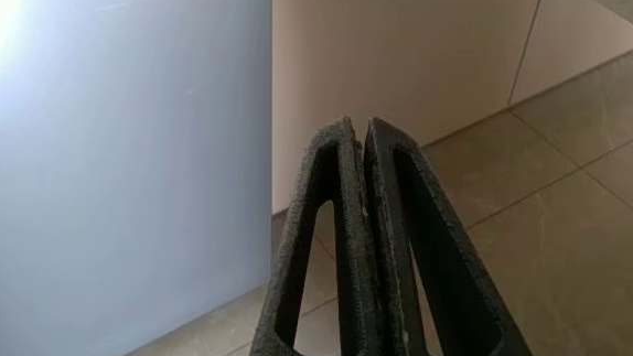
camera to the spot at pixel (x=117, y=315) distance pls
=> Depth: 110 cm.
Estimate how far from the lens the spot at pixel (x=602, y=281) is.
=> Roughly 135 cm from the viewpoint.
what's the real distance the spot at pixel (x=602, y=281) to the spot at pixel (x=538, y=174)
=> Close to 28 cm.
Which is the more faraway one, the spot at pixel (x=268, y=181) or the spot at pixel (x=586, y=262)?
=> The spot at pixel (x=586, y=262) sits farther back.
From where the camera stands, is the spot at pixel (x=441, y=41) or the spot at pixel (x=538, y=174) closer?
=> The closer one is the spot at pixel (x=441, y=41).
I'd like the distance from the camera to the spot at pixel (x=569, y=254).
=> Depth: 139 cm.
Any idea how far the spot at pixel (x=441, y=41) is from the spot at pixel (x=268, y=181)?
=> Roughly 42 cm in a straight line.
